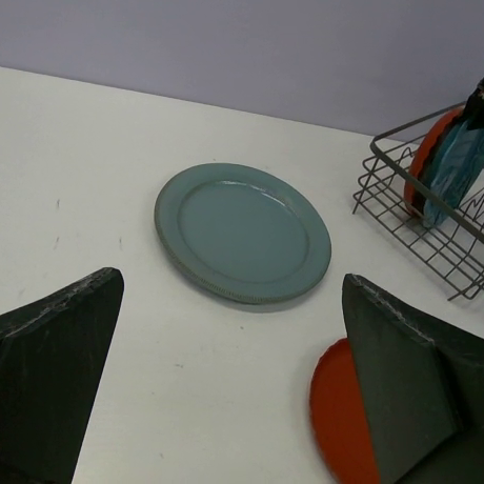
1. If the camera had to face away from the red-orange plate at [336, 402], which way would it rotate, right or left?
Left
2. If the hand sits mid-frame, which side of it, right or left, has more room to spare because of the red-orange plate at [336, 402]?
Left
